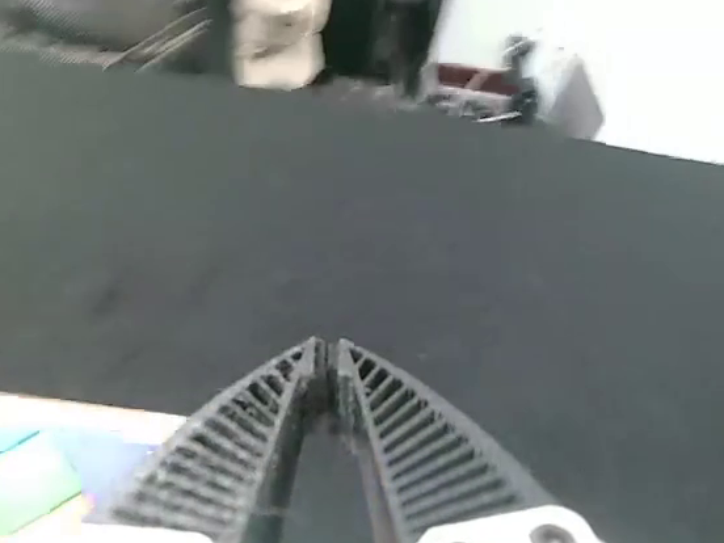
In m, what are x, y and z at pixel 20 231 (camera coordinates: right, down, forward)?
(-0.194, -0.023, 0.340)

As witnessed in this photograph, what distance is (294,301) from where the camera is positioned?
12.77 inches

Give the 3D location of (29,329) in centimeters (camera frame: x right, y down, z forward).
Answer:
(-16.6, 2.9, 30.1)

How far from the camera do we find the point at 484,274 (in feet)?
1.141

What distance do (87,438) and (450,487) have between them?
23.0 cm

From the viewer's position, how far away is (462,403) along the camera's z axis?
0.296 metres

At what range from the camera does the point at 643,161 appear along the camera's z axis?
1.403 ft

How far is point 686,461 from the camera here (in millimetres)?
287

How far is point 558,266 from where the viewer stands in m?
0.357

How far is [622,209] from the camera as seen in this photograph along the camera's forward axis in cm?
39.5

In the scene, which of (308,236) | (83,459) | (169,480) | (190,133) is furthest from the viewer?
(190,133)

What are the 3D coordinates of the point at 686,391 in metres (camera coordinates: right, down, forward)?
(0.168, 0.062, 0.311)

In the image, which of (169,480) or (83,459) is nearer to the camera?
(169,480)

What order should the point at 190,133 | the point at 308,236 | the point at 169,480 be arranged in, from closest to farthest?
the point at 169,480 → the point at 308,236 → the point at 190,133

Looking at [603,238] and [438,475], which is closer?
[438,475]

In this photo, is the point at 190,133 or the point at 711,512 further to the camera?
the point at 190,133

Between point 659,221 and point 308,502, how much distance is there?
287 mm

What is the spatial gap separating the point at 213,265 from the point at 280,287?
4.1 cm

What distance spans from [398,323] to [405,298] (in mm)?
18

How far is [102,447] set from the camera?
267mm

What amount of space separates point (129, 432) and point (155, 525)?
0.212 metres

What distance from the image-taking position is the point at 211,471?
0.088 meters

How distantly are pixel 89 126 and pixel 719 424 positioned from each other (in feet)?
1.361
